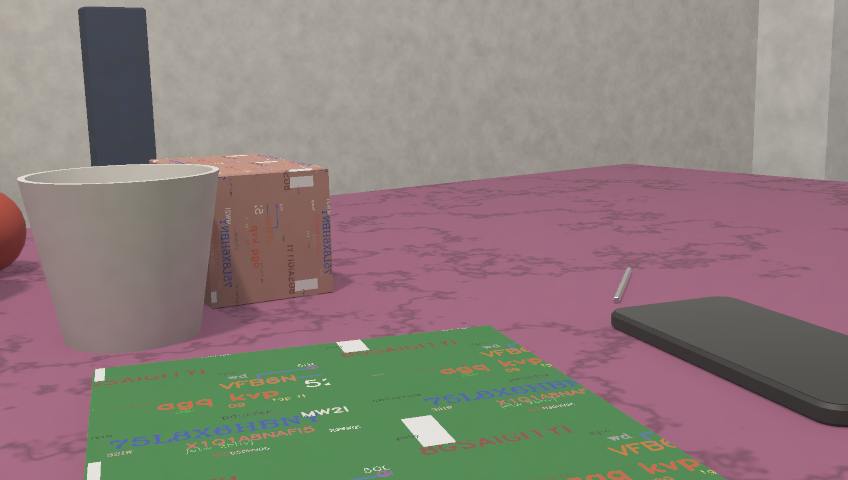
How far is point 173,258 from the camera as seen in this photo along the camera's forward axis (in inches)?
16.55

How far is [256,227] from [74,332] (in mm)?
117

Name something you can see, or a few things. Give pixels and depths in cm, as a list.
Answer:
- box (266, 230): 50.6 cm

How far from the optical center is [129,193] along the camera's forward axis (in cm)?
39.9

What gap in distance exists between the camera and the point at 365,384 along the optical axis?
0.342 m

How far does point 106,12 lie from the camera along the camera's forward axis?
6.200 feet

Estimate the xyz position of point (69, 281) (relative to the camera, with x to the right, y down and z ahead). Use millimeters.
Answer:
(-160, 19, 414)

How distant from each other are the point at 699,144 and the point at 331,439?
4174 millimetres

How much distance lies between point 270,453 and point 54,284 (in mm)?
192

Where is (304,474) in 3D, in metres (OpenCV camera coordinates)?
(-0.035, 0.068, 0.265)

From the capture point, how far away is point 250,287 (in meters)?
0.507

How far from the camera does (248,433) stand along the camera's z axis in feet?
0.974

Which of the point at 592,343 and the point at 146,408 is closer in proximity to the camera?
the point at 146,408

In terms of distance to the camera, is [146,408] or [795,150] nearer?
[146,408]

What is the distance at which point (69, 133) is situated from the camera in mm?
2940

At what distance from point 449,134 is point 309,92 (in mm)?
603

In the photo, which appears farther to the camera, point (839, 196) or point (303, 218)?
point (839, 196)

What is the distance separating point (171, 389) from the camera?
34.1cm
